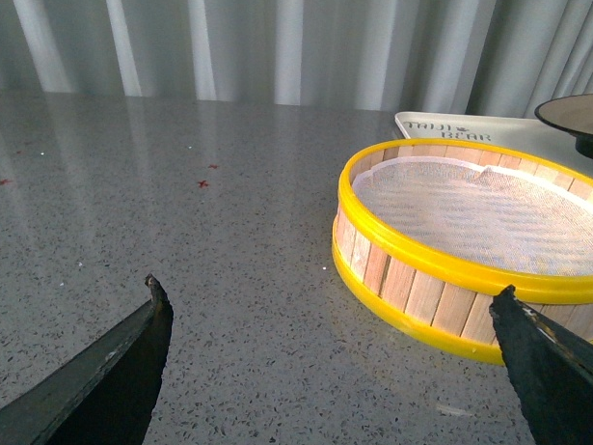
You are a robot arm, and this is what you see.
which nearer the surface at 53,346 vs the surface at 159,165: The surface at 53,346
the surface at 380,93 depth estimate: 708 mm
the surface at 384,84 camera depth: 696 mm
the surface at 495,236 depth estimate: 315 mm
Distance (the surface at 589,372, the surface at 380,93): 697 mm
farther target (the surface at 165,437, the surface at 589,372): The surface at 165,437
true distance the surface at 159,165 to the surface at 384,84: 435 mm
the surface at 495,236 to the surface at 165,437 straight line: 278 mm
